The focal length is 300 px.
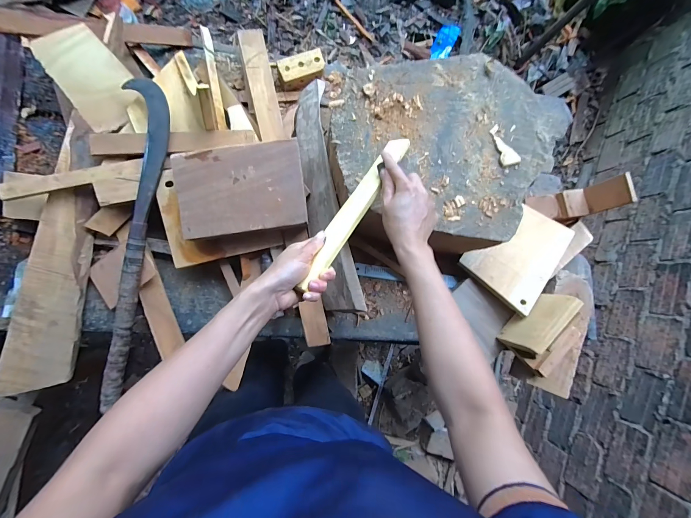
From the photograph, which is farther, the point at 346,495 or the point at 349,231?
the point at 349,231

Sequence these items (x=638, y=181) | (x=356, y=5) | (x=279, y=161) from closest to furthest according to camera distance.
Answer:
(x=279, y=161) < (x=638, y=181) < (x=356, y=5)

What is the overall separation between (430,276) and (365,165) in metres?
0.251

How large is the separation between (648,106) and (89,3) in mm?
2318

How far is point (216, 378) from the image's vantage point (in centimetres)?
32.2

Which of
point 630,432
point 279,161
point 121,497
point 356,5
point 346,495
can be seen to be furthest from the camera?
point 356,5

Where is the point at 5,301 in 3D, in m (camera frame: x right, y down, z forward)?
(-0.681, 0.085, 0.598)

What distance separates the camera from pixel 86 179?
1.810 ft

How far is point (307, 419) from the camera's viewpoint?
1.367ft

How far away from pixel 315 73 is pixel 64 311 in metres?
0.725

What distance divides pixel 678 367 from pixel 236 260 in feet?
4.212

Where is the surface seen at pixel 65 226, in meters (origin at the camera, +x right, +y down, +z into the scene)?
(-0.543, -0.063, 0.580)

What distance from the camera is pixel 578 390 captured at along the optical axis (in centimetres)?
113.7

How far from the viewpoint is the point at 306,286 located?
394mm

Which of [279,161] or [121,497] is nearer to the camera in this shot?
[121,497]

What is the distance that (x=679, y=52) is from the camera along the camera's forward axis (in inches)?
46.93

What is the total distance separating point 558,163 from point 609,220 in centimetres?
40.1

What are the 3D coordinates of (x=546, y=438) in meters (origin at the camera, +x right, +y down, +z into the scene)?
(0.803, 0.717, 1.192)

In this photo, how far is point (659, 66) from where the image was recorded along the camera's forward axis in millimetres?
1249

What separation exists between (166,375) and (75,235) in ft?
1.606

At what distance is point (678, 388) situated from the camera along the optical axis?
2.870 feet

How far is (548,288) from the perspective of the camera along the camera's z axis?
72.2cm

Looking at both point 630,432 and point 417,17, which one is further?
point 417,17
